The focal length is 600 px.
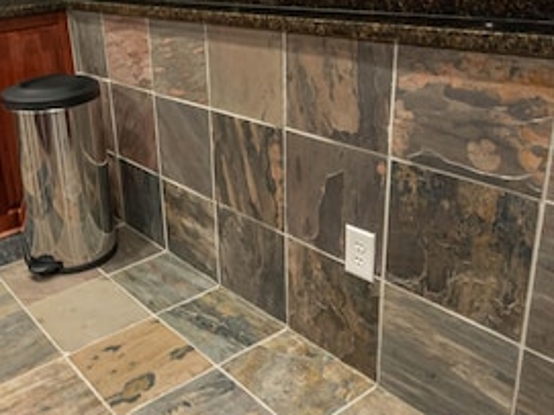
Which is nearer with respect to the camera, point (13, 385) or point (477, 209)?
point (477, 209)

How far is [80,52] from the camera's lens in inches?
86.2

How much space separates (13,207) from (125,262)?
57 cm

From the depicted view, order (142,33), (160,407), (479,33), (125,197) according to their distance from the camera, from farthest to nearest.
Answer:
(125,197)
(142,33)
(160,407)
(479,33)

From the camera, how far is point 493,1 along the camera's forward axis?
1260 mm

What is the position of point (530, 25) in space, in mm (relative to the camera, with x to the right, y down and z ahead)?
(440, -329, 1165)

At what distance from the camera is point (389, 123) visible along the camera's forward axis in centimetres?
131

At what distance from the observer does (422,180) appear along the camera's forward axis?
1.30 m

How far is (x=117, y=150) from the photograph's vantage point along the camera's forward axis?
2206 millimetres

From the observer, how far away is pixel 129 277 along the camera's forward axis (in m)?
1.98

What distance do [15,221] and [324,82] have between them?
1473mm

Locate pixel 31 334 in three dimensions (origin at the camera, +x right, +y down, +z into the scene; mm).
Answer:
(-710, 367, 1673)

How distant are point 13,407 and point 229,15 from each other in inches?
43.8

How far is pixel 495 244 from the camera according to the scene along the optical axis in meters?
1.22

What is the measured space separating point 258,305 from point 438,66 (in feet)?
3.02

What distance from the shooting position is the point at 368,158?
138 centimetres

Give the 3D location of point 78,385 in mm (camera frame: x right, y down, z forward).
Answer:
(-502, 446, 1485)

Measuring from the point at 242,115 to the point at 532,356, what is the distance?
85 centimetres

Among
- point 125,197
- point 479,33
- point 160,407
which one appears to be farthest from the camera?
point 125,197

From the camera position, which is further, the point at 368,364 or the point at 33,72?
the point at 33,72

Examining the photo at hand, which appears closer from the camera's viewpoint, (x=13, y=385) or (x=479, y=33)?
(x=479, y=33)

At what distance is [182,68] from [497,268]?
1.01m

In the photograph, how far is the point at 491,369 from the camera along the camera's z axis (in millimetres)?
1313
